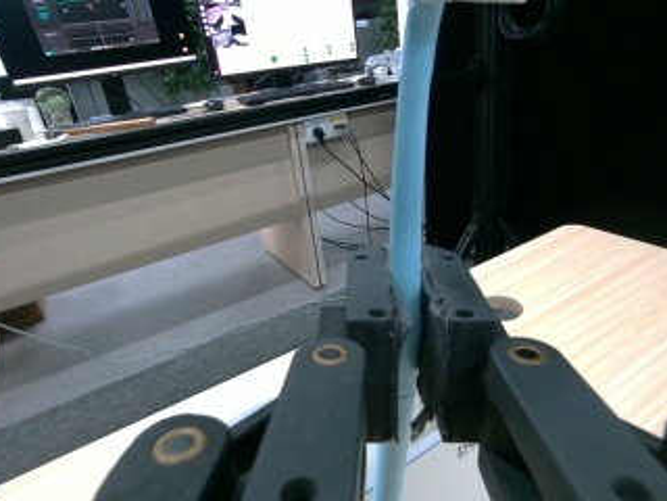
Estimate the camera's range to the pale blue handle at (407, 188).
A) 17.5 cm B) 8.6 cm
B

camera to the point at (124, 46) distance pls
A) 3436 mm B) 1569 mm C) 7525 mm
B

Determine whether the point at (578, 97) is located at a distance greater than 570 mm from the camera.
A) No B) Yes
B

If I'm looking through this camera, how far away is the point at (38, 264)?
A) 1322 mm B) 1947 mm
A

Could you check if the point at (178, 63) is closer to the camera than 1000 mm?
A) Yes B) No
B

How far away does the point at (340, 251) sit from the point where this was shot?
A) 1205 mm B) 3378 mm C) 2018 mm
C

